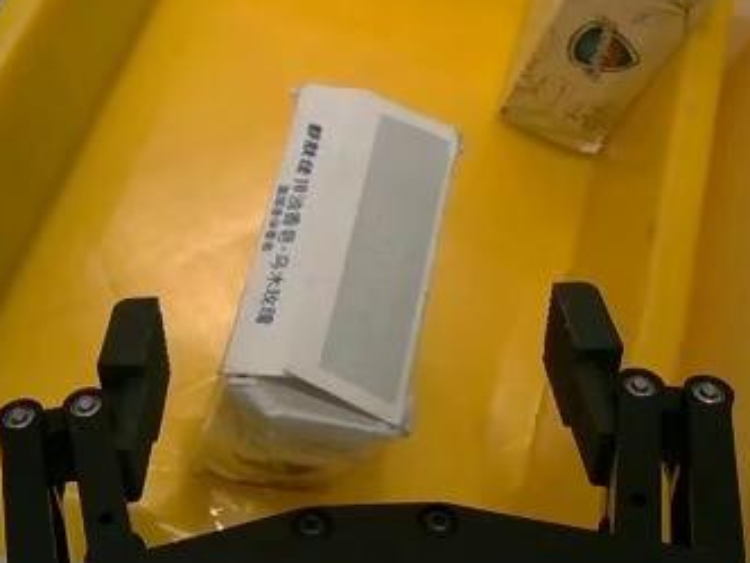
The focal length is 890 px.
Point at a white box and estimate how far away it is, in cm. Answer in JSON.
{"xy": [326, 333], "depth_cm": 14.8}
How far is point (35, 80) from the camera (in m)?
0.222
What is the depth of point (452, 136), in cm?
16.6
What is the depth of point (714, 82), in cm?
22.5
